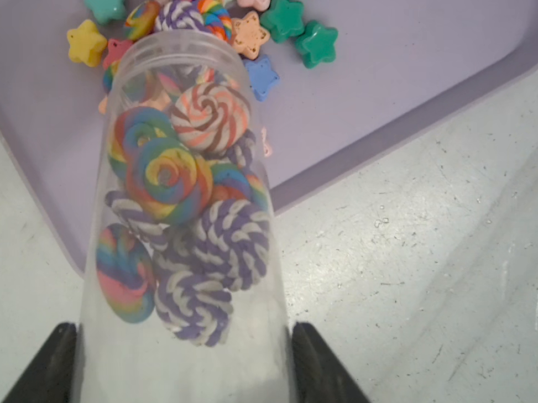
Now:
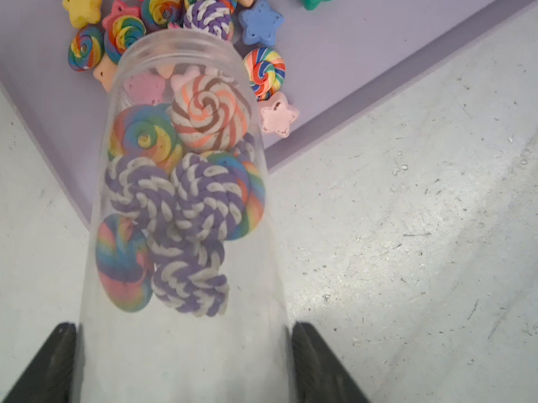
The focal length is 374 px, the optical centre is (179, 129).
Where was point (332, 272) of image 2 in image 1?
[312, 317]
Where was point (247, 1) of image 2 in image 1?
[253, 54]
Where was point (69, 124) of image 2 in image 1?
[60, 159]
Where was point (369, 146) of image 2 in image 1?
[355, 199]
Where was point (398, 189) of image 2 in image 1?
[378, 241]
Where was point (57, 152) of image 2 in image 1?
[45, 187]
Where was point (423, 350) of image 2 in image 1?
[390, 392]
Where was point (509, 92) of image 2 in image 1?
[480, 158]
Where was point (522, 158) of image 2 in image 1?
[487, 218]
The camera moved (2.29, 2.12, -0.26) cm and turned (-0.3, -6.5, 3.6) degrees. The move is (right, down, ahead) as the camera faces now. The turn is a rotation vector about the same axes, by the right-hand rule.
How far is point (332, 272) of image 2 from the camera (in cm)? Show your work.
In image 1: (312, 317)
Lens distortion: small, but non-square pixels can throw off triangulation
Depth ≈ 22.0 cm
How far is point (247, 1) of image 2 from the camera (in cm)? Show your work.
In image 1: (253, 54)
Lens distortion: small, but non-square pixels can throw off triangulation
Depth ≈ 19.2 cm
